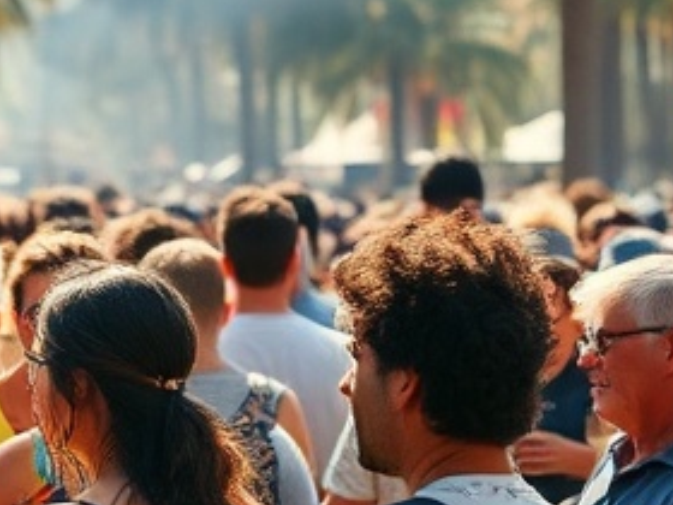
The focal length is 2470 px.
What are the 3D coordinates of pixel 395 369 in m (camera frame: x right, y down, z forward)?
(0.08, 0.17, 3.61)

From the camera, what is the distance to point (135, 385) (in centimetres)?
396

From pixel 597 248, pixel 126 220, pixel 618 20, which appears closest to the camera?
pixel 126 220

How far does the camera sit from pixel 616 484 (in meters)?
5.07

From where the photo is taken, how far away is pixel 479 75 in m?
65.9

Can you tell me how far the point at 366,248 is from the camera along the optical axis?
146 inches

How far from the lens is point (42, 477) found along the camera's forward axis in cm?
495

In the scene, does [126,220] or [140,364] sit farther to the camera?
[126,220]

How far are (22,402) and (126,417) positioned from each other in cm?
178

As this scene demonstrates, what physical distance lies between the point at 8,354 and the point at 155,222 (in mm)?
1010

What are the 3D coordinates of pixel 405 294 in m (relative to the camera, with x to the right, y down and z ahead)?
(0.10, 0.06, 3.60)

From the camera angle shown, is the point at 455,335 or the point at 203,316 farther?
the point at 203,316

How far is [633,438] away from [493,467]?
60.4 inches

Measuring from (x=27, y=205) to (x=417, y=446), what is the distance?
9.00m

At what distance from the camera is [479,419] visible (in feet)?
11.7

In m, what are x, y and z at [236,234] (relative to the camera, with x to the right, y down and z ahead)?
(-0.29, -0.05, 7.26)

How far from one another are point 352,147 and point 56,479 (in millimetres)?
64262

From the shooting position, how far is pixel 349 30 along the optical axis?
197ft

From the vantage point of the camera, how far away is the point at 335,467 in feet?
20.5

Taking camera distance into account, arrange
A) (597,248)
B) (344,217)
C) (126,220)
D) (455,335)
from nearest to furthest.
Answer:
(455,335), (126,220), (597,248), (344,217)

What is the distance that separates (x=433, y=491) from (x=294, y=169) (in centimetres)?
6649

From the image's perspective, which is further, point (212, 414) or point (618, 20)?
point (618, 20)

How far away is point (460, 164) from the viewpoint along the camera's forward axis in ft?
35.4
